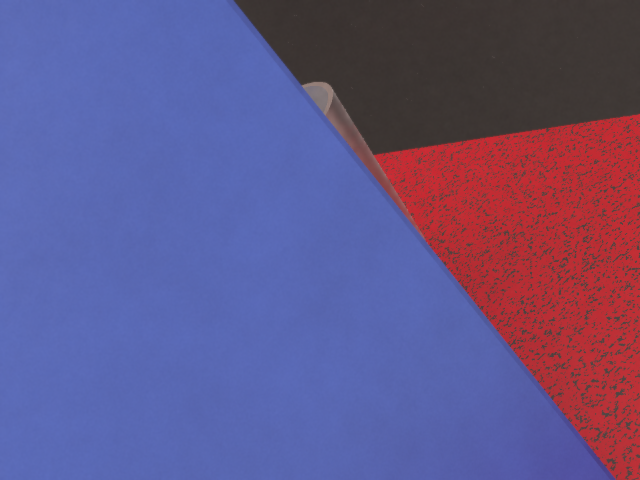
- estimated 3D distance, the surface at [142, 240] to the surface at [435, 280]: 10.5 cm
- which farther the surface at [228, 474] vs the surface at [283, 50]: the surface at [283, 50]
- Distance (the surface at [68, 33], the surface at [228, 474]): 13.8 cm
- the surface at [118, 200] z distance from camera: 35.2 cm
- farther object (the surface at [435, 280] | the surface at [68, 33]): the surface at [435, 280]
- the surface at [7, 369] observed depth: 34.0 cm
